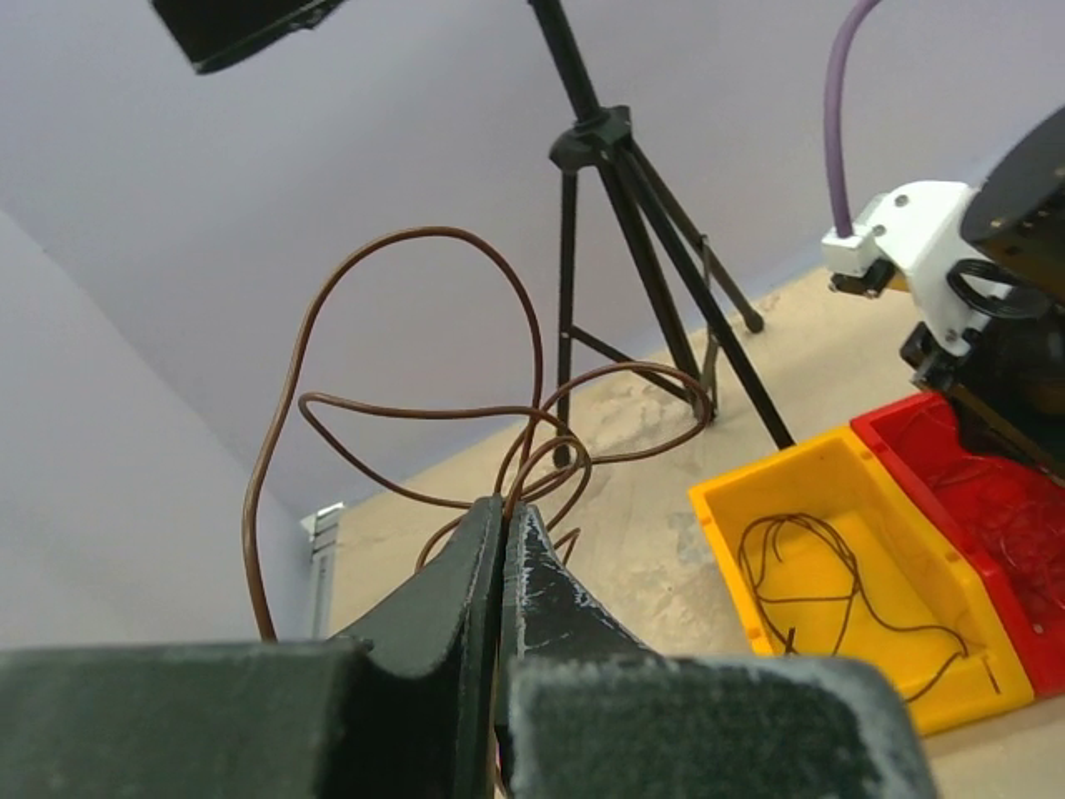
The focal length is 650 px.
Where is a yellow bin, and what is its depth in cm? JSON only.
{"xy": [919, 583], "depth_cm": 39.9}
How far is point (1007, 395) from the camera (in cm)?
29.4
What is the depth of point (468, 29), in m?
0.585
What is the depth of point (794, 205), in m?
0.731
